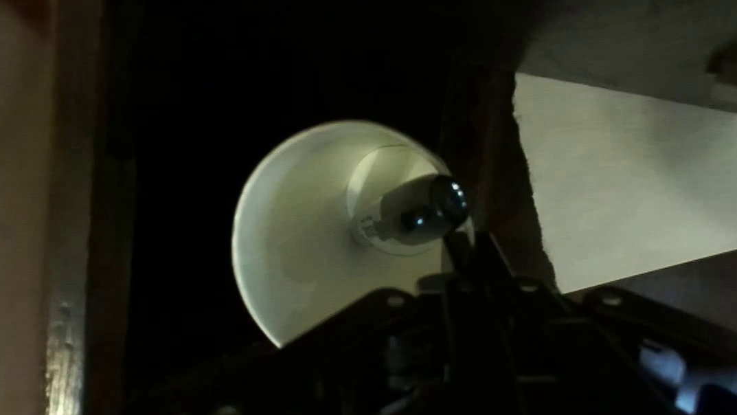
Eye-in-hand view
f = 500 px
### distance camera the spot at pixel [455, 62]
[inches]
Roughly 12.6 inches from the viewpoint.

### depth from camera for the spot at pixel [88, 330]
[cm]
I'd estimate 12.2 centimeters.

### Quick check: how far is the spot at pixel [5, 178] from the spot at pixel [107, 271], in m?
0.032 meters

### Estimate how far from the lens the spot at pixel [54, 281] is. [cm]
Roughly 12.0 centimeters.

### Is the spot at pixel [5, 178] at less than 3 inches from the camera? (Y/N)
N

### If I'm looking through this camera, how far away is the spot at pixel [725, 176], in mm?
Around 253 millimeters.

